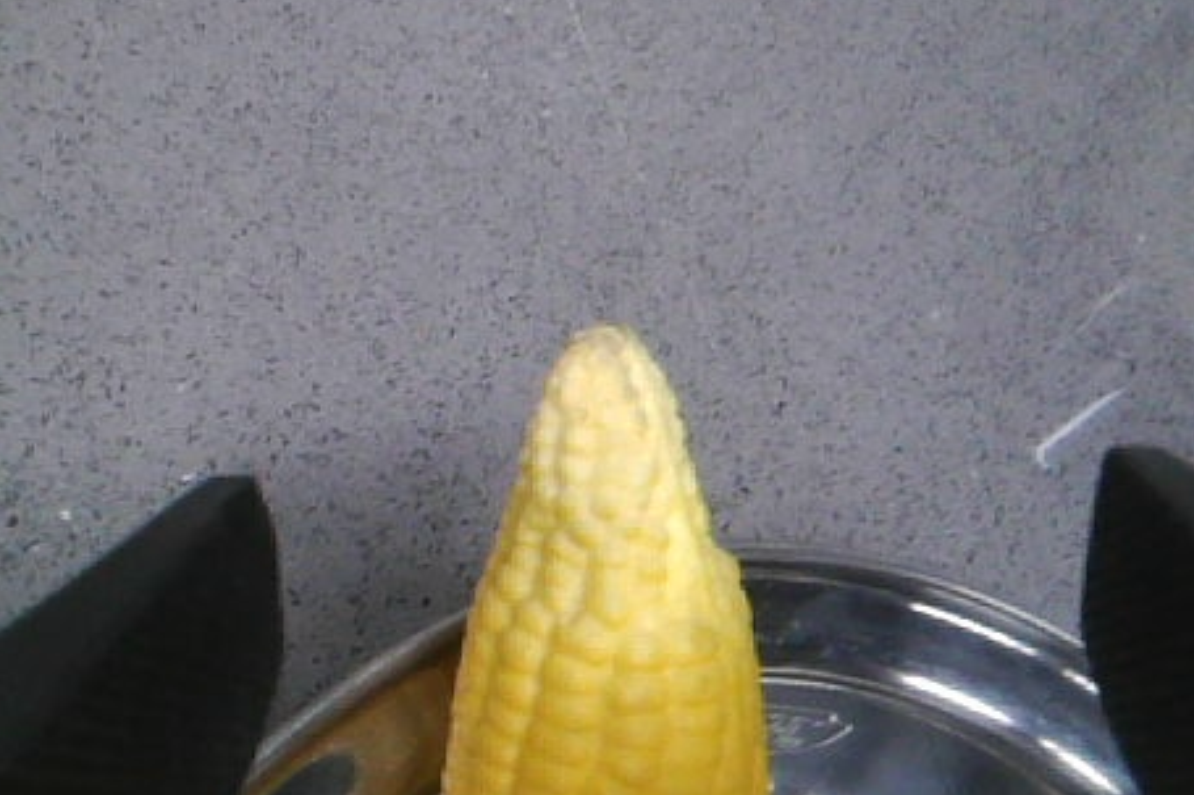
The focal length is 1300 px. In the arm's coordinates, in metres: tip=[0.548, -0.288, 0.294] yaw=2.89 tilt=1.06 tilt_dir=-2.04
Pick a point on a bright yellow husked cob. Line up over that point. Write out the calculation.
Bright yellow husked cob: at (610, 754)
Spot straight below the gripper: (541, 674)
Error right in the picture ≈ 0.009 m
Error up in the picture ≈ -0.008 m
Picture right, in the arm's axes = (cos(yaw), sin(yaw)) = (cos(2.89), sin(2.89)) = (-0.969, 0.249)
Picture up, in the arm's axes = (-sin(yaw), cos(yaw)) = (-0.249, -0.969)
Move = error right · picture right + error up · picture up = 0.009 · (-0.969, 0.249) + (-0.008) · (-0.249, -0.969) = (-0.007, 0.010) m
New position = tip + move = (0.548, -0.288) + (-0.007, 0.010) = (0.541, -0.278) m
Length of the move = √((-0.007)² + 0.010²) = 0.012 m
Lined up to begin with (within 0.02 m)? 0.012 < 0.02, so yes
